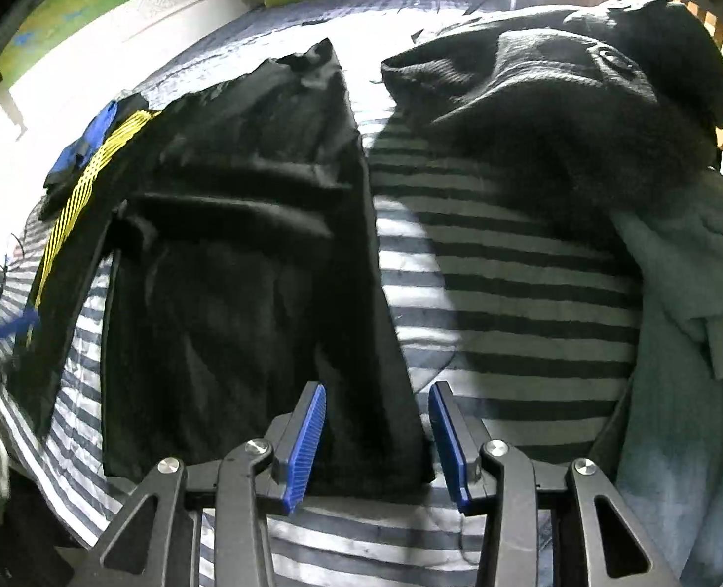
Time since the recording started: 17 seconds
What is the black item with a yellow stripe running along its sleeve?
It is a black long-sleeved garment, such as a shirt or jacket.
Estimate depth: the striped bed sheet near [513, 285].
About 137 mm.
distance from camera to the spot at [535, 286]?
133 mm, roughly.
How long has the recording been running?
17 seconds
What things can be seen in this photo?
A gripper with blue-padded fingers, a black garment with a yellow stripe, a dark grey bunched-up cloth, a grey-blue cloth and a striped sheet are in view.
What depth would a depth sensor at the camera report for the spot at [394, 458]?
Close to 109 mm.
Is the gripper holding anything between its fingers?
No, it is empty.
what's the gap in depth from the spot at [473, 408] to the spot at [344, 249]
Roughly 41 mm farther from the camera.
